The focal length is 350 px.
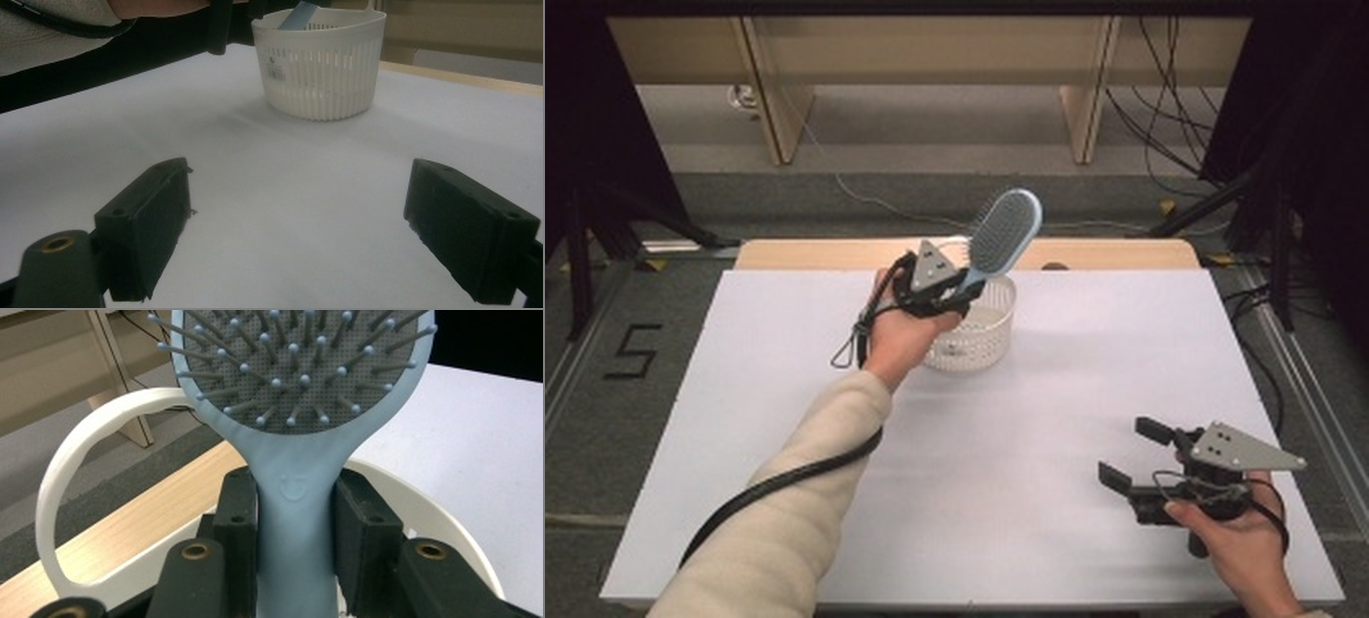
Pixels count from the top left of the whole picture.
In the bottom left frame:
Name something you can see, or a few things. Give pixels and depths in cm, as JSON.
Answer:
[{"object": "handle", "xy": [292, 544], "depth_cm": 9.3}]

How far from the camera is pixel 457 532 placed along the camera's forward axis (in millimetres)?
129

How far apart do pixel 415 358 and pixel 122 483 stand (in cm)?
160.5

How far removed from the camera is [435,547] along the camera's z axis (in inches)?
2.82

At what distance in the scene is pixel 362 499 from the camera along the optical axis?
8.7cm

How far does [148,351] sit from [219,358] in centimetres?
162.0

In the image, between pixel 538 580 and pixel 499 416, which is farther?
pixel 499 416

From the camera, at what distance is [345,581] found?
8.7 cm

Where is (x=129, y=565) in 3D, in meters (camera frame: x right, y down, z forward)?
(-0.055, 0.039, 0.133)

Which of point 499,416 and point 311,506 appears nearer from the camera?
point 311,506

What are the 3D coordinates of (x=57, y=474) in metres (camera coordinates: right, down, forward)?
(-0.062, 0.003, 0.100)

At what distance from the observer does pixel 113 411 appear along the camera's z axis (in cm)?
10.5

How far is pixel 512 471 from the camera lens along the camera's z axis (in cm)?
29.2

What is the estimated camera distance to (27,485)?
1577 millimetres

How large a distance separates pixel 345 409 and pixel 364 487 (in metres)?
0.02

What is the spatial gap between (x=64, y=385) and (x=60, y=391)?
0.03m

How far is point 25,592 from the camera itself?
0.27 metres

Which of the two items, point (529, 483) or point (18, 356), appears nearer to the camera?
point (529, 483)
